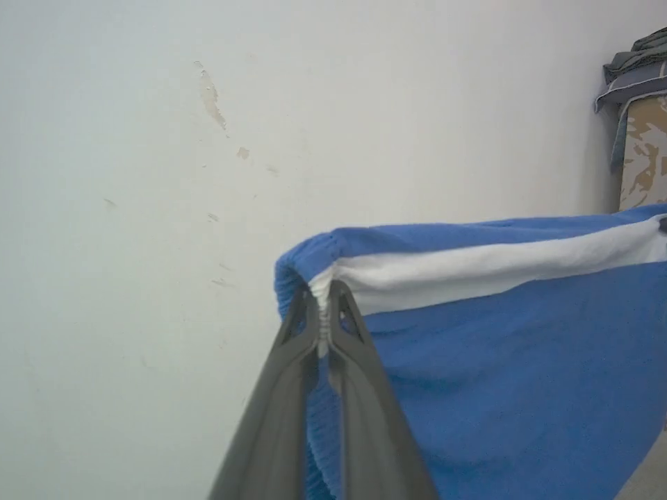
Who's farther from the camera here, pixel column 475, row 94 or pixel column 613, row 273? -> pixel column 475, row 94
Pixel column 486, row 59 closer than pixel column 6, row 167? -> No
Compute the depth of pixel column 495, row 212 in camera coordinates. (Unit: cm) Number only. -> 73.7
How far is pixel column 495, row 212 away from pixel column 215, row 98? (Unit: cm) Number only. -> 59.0
